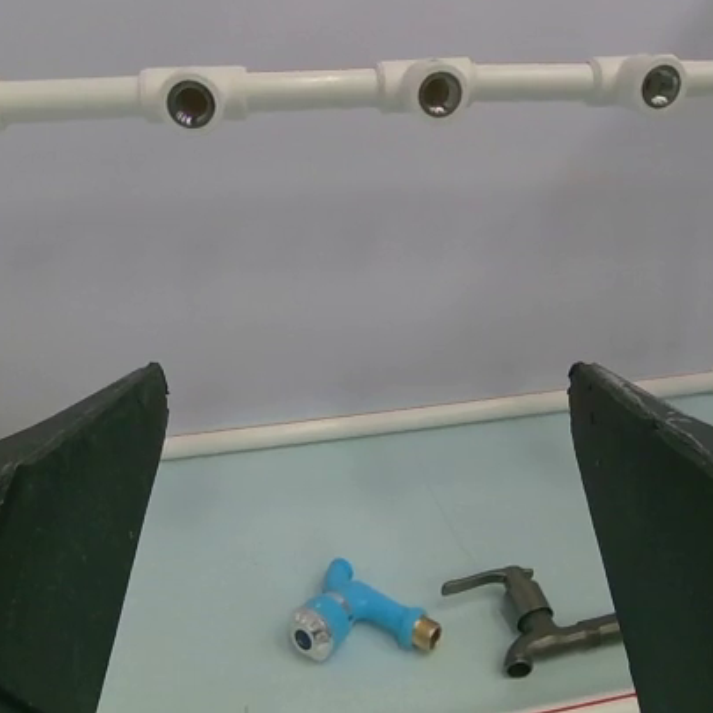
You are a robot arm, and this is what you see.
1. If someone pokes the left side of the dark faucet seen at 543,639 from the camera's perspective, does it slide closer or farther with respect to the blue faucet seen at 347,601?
farther
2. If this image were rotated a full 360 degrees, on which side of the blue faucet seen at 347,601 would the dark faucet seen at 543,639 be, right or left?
right
